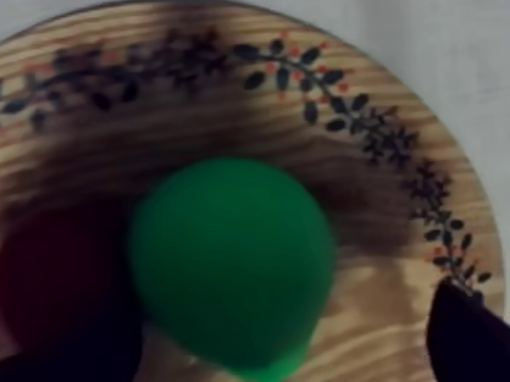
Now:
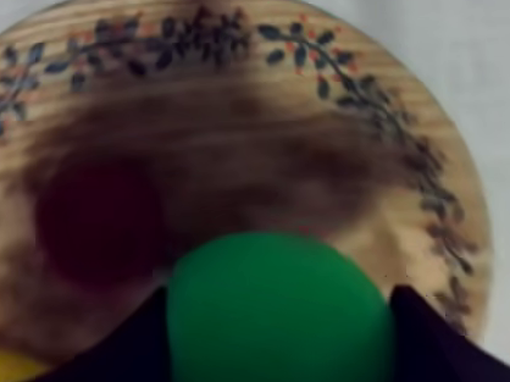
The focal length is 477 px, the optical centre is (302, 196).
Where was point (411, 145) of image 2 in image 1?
[412, 170]
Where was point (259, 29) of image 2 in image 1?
[235, 50]
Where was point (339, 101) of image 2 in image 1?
[329, 126]
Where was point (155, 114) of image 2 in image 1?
[126, 152]
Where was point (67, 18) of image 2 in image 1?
[25, 51]
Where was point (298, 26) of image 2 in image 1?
[279, 44]
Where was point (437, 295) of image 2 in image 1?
hidden
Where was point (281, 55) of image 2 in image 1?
[261, 78]
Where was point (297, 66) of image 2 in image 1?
[279, 89]
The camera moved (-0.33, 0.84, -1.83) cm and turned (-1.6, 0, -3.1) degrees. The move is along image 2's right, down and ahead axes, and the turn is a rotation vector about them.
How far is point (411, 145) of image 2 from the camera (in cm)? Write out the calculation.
Match in image 1: (412, 170)
Lens distortion: small
Without the rotation = (412, 170) rotated by (1.6, 0, 3.1) degrees = (414, 163)
Parallax in y = 163 - 145 = 18 px
Pixels from centre = 163 - 196 = -33 px
Depth = (focal length × move down - pixels from centre × move ahead) / parallax = (477 × 0.84 - (-33) × (-1.83)) / 18 = (400.68 - 60.39) / 18 = 340.29 / 18 = 18.9 cm
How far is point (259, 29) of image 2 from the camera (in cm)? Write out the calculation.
Match in image 1: (235, 50)
Lens distortion: too large to triangulate
Depth by eye ≈ 16.7 cm
